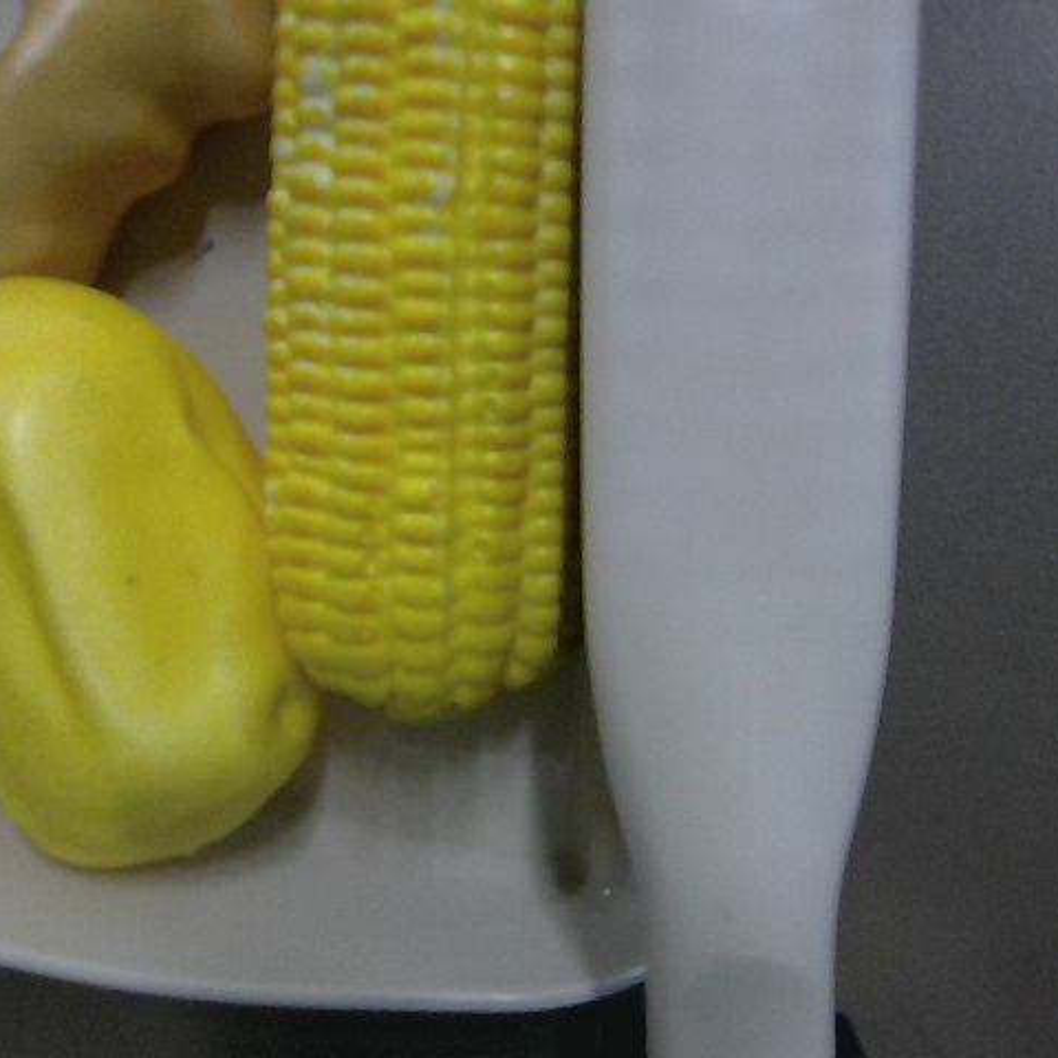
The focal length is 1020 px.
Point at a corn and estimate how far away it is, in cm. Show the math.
Pixel: (422, 199)
Endpoints: (267, 355), (566, 361)
Size in the image = √((566 - 267)² + (361 - 355)²) = 299 px
Actual size ≈ 4.3 cm
Depth = focal length · actual size / size in the image = 1020 · 4.3 / 299 = 14.7 cm
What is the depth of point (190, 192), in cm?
18.9
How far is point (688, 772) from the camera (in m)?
0.119
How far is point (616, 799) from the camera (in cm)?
12.6
